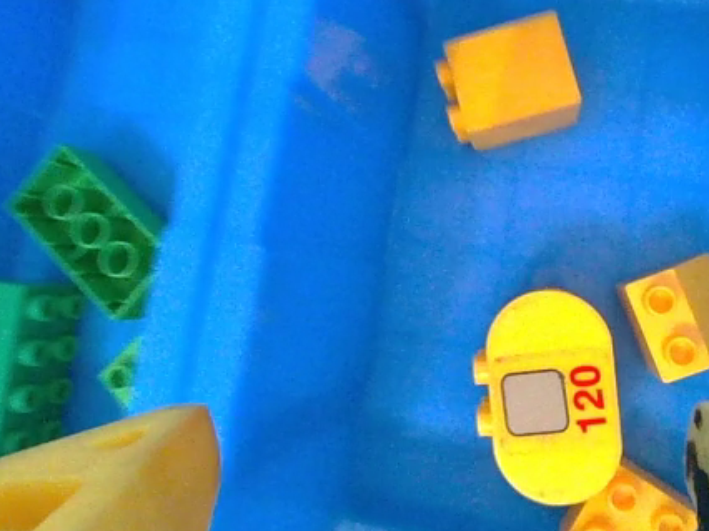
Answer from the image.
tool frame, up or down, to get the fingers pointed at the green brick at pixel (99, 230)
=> Down.
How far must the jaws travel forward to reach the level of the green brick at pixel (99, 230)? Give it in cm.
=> 14.4 cm.
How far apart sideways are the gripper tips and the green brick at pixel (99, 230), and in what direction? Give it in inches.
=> Left 5.1 in.
